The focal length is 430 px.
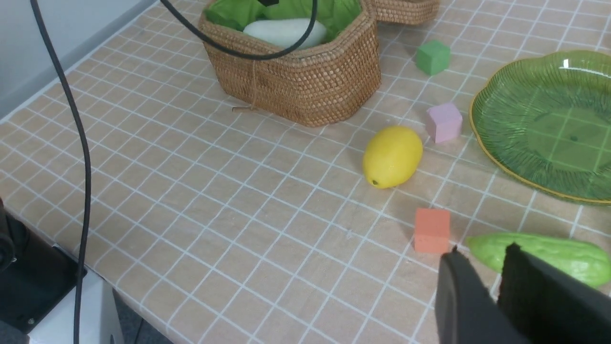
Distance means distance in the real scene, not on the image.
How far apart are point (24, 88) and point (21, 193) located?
32.9 cm

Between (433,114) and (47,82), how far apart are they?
820 millimetres

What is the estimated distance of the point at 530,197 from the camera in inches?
19.82

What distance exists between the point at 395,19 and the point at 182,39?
46.2 centimetres

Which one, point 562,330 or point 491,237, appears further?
point 491,237

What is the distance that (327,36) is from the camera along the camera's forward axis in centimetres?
66.7

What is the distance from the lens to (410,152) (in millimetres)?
514

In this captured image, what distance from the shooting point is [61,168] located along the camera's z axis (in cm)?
70.3

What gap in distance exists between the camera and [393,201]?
0.54m

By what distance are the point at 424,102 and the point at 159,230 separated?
1.351 feet

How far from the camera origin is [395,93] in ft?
2.16

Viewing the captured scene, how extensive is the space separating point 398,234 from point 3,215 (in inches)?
17.22

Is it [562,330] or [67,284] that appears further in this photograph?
[67,284]

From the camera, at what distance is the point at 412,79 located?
2.199 ft

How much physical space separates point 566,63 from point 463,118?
14.8cm

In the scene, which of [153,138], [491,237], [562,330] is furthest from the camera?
[153,138]

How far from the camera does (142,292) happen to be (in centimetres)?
52.6

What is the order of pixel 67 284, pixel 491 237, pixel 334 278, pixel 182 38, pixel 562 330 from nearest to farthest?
1. pixel 562 330
2. pixel 491 237
3. pixel 334 278
4. pixel 67 284
5. pixel 182 38

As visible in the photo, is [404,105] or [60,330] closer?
[60,330]

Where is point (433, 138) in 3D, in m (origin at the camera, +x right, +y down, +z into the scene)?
(0.158, -0.056, 0.581)

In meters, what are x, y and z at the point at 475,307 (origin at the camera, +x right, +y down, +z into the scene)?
(0.032, 0.025, 0.086)

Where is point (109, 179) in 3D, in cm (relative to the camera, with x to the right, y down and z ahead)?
(-31.4, -0.1, 66.4)

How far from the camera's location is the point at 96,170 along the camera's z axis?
68.4 centimetres
